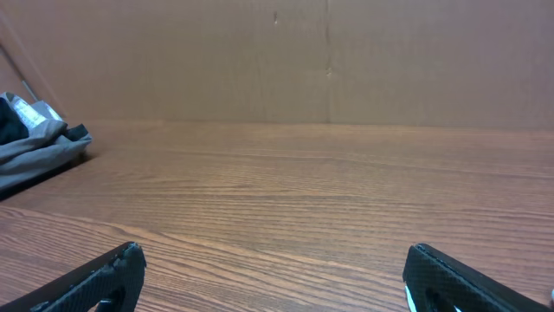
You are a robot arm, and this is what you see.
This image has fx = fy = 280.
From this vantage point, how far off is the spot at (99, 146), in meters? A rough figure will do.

0.64 m

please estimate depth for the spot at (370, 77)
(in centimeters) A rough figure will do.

55 cm

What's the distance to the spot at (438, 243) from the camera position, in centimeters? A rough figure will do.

31 cm

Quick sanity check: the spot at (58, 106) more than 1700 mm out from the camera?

no

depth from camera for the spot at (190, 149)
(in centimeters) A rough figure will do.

59 cm

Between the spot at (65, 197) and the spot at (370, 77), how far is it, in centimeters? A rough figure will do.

59 cm

